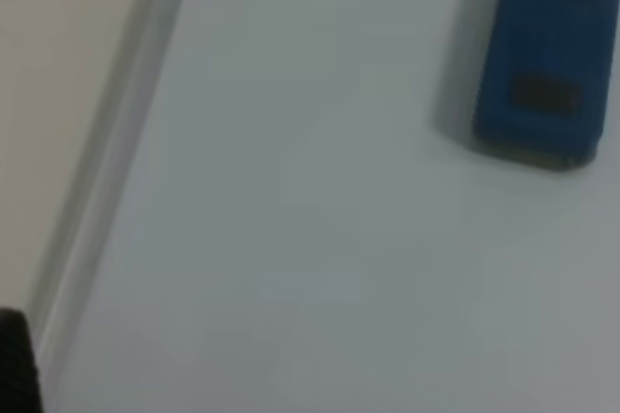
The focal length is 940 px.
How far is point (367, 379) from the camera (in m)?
0.35
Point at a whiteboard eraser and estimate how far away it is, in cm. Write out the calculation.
Location: (550, 52)
Opposite edges: (488, 44), (611, 67)
Span in pixels = sqrt((611 - 488)**2 + (67 - 44)**2) = 125 px
True span ~ 5.3 cm
Depth = focal length * true span / span in pixels = 940 * 5.3 / 125 = 39.9 cm
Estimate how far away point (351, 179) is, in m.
0.40
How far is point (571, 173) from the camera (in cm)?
39.3
